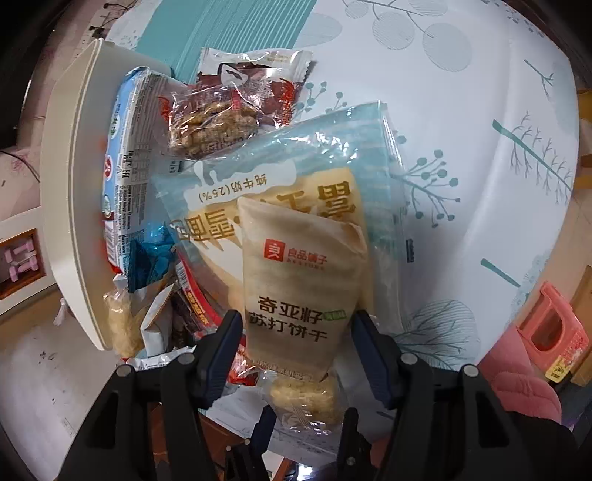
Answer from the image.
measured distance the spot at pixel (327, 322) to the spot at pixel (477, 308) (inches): 3.9
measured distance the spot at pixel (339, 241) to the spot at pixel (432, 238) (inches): 2.3
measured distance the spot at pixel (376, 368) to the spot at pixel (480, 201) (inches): 3.9
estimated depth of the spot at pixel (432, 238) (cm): 10.5
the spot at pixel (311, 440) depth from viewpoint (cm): 20.6
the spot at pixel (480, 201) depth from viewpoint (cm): 8.8
